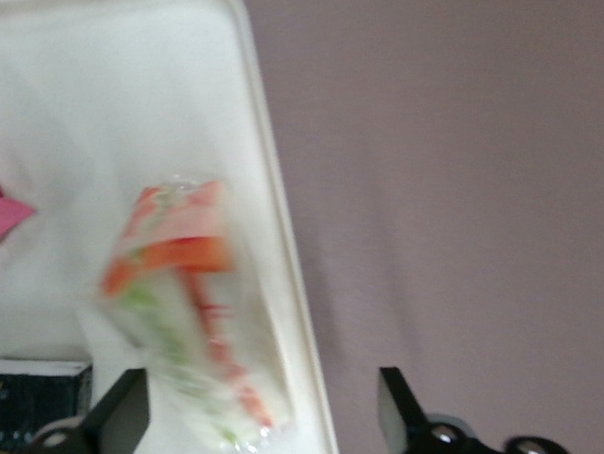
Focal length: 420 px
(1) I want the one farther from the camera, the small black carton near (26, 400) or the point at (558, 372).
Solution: the point at (558, 372)
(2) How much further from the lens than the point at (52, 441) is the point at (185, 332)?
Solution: 2.8 inches
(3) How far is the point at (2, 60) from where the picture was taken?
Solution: 9.0 inches
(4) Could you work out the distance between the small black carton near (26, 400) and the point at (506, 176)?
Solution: 11.7 inches
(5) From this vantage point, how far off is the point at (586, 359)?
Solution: 10.6 inches
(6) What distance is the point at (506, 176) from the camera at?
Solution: 10.4 inches
